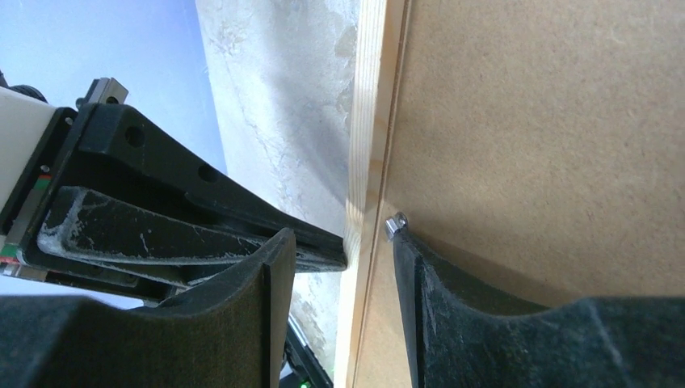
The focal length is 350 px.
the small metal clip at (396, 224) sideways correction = right 0.022 meters
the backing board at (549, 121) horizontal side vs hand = right
